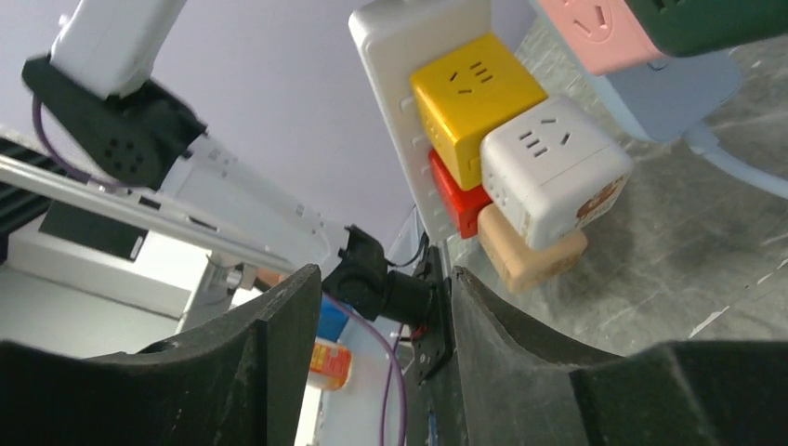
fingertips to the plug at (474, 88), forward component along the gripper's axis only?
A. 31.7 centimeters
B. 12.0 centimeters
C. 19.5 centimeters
B.
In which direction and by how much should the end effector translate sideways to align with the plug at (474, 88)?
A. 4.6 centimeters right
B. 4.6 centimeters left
A.
